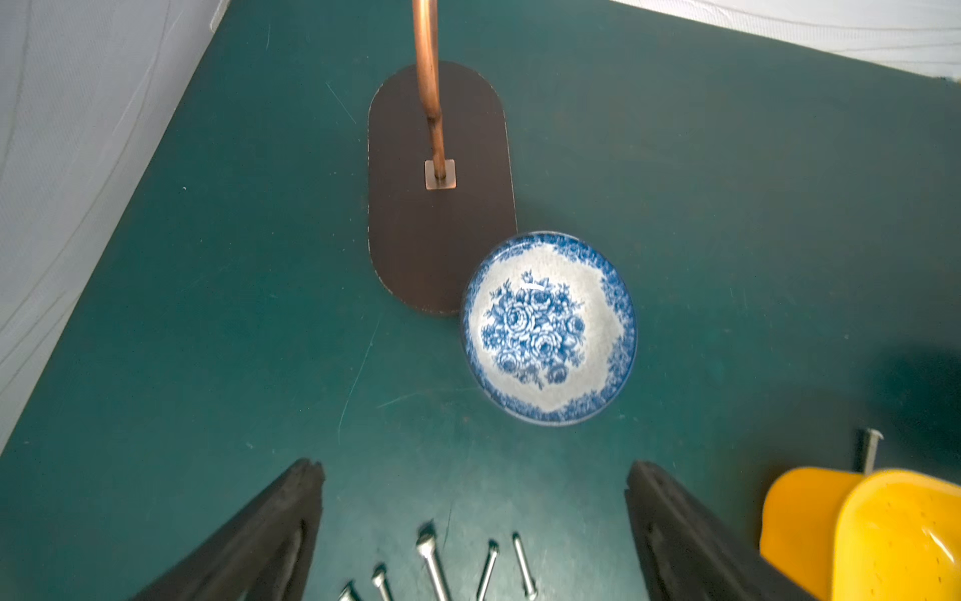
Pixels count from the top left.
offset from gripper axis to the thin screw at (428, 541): left 3.2 centimetres and down 15.8 centimetres
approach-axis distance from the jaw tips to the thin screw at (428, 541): 7.0 centimetres
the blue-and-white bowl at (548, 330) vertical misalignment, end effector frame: down 5.5 centimetres
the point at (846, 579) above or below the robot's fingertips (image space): below
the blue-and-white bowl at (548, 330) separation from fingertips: 17.6 centimetres
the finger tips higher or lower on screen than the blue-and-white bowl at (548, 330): lower
